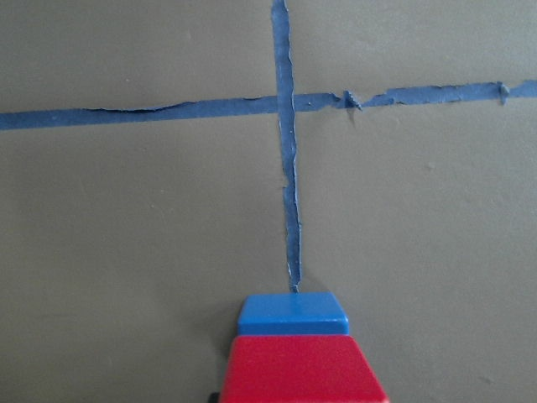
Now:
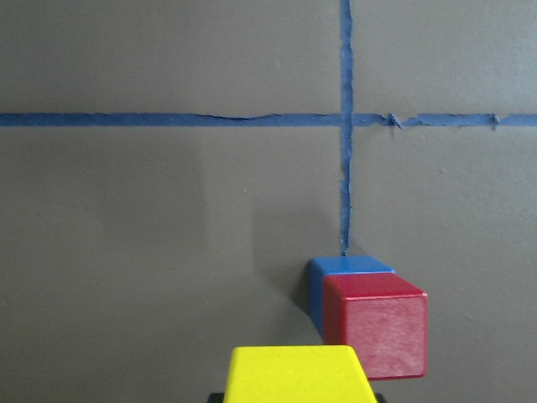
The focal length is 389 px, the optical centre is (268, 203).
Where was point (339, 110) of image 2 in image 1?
[274, 91]
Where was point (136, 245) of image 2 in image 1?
[13, 284]
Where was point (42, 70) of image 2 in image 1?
out of view
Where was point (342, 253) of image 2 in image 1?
[292, 289]
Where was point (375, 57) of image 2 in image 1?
[321, 17]
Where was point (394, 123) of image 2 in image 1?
[354, 104]
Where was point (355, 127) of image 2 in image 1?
[298, 112]
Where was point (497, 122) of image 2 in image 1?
[506, 94]
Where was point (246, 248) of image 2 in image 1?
[157, 285]
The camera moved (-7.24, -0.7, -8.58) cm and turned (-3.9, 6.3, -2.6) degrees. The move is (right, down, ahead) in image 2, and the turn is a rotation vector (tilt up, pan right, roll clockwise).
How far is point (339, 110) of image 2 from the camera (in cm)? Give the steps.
Match in image 1: (274, 91)
Lens distortion: small
Corrected for the turn = (274, 91) rotated by (3.9, -6.3, 2.6) degrees = (237, 61)
Parallax in x = 237 − 339 = -102 px
Pixels from centre = 237 − 268 = -31 px
Depth = (focal length × move right − pixels from centre × move ahead) / parallax = (389 × (-7.24) − (-31) × (-8.58)) / (-102) = (-2816.36 − 265.98) / (-102) = -3082.34 / (-102) = 30.2 cm
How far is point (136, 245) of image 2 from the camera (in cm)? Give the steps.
Match in image 1: (13, 284)
Lens distortion: small
Corrected for the turn = (13, 284) rotated by (3.9, -6.3, 2.6) degrees = (-53, 249)
Parallax in x = -53 − 136 = -189 px
Pixels from centre = -53 − 268 = -321 px
Depth = (focal length × move right − pixels from centre × move ahead) / parallax = (389 × (-7.24) − (-321) × (-8.58)) / (-189) = (-2816.36 − 2754.18) / (-189) = -5570.54 / (-189) = 29.5 cm
